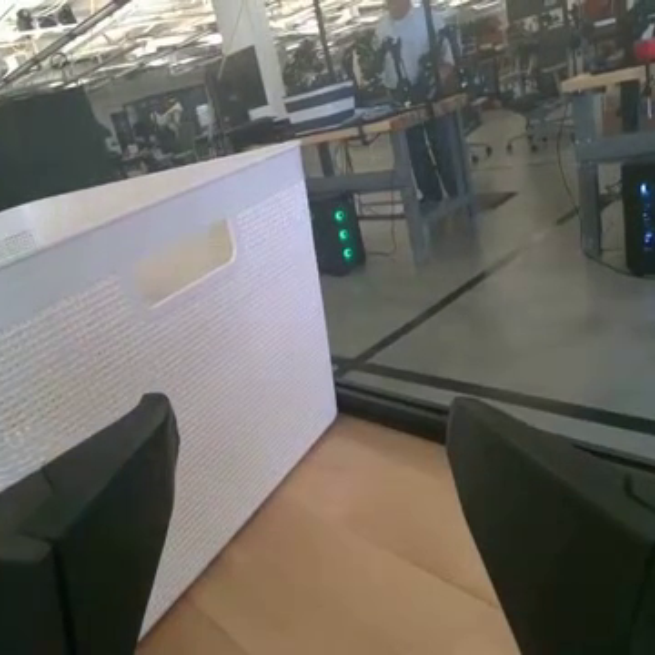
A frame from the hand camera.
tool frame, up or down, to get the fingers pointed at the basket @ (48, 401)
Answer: down
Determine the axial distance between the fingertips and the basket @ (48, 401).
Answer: about 14.6 centimeters
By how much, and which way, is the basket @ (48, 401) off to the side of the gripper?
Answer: left 11.0 centimeters
